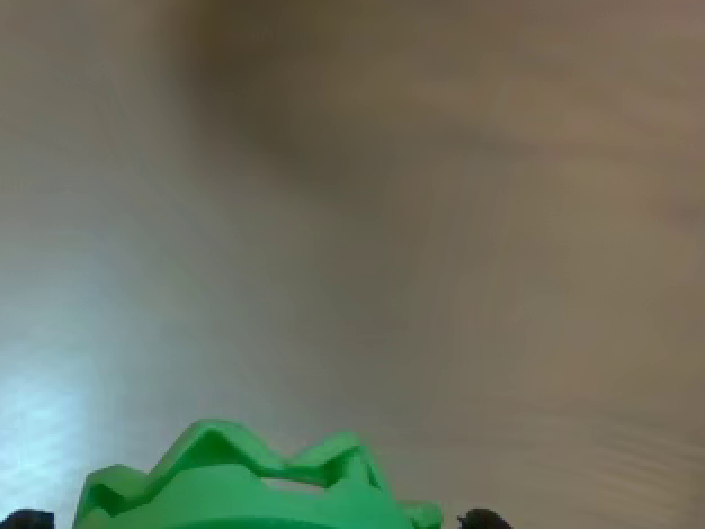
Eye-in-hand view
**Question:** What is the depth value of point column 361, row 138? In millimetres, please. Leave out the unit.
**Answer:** 240

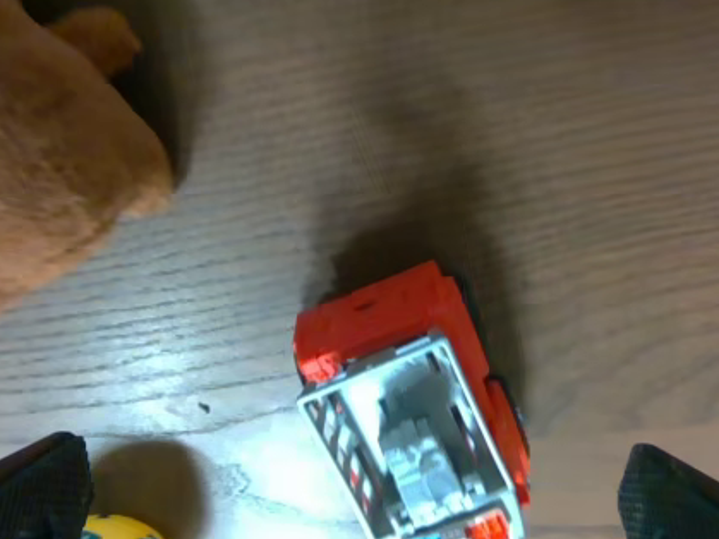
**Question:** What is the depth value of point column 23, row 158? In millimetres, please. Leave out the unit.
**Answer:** 127

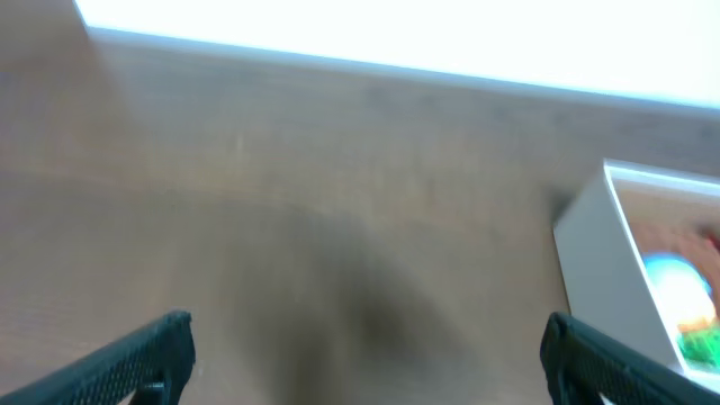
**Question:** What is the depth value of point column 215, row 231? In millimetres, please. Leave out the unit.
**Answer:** 374

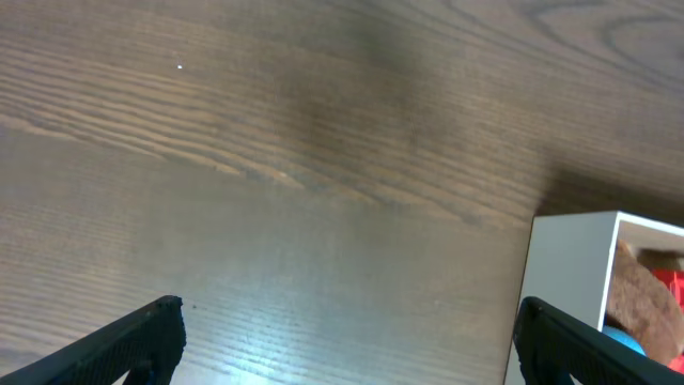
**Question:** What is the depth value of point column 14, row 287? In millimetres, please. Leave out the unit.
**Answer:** 304

